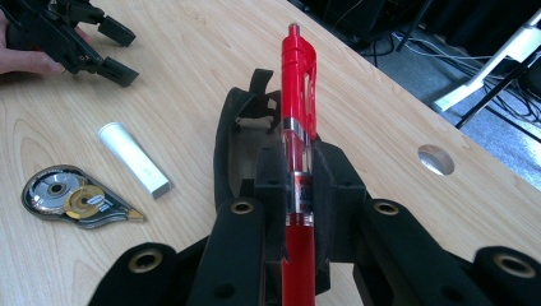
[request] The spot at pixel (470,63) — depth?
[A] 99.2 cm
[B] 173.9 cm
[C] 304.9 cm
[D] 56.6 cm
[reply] B
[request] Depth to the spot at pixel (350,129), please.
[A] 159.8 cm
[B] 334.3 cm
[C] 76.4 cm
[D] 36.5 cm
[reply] D
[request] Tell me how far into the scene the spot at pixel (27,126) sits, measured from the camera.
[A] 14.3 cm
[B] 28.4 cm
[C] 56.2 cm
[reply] B
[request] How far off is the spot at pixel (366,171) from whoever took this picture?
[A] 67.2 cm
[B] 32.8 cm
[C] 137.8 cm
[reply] B
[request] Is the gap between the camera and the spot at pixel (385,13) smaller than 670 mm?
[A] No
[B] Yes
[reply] A
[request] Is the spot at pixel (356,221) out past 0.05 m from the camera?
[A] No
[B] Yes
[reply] B
